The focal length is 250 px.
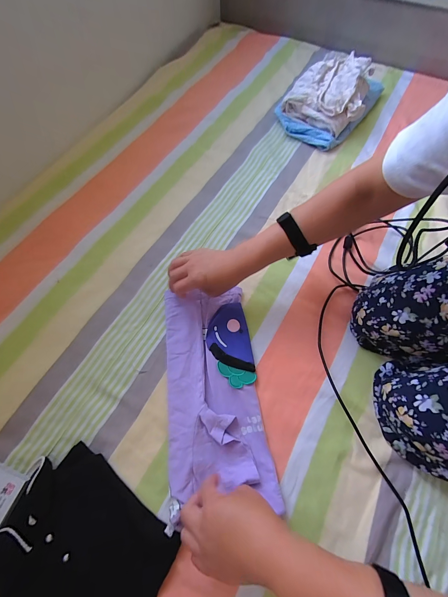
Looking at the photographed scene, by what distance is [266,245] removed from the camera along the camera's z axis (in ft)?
1.348

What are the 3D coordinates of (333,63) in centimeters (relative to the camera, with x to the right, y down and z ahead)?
(30.4, -65.2, 70.4)

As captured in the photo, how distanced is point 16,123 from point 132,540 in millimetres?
756

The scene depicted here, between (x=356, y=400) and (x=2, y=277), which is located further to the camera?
(x=2, y=277)

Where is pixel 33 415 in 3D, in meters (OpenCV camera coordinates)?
(-0.326, 0.199, 0.434)

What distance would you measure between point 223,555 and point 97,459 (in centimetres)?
24.3

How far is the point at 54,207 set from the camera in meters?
0.662

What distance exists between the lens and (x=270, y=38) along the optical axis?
1.009 m

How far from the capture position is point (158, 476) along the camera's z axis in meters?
0.397

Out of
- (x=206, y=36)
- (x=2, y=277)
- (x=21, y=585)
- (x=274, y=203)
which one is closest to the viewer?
(x=21, y=585)

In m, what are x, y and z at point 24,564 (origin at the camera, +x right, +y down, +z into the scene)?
(-0.266, 0.355, 0.339)

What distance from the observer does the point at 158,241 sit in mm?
565

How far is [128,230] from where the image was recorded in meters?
0.589

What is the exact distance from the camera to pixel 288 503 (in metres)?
0.385

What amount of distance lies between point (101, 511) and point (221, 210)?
602 mm

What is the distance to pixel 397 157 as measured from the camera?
28.1 cm

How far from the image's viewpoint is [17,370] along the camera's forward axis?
452 millimetres

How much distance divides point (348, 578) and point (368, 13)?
1.351 metres

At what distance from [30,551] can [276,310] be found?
516 millimetres

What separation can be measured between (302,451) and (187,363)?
0.239 meters

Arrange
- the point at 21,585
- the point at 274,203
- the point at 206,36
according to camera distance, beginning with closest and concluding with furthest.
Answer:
the point at 21,585 → the point at 274,203 → the point at 206,36

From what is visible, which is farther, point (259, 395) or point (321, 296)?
point (321, 296)

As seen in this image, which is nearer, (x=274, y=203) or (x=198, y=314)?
(x=198, y=314)
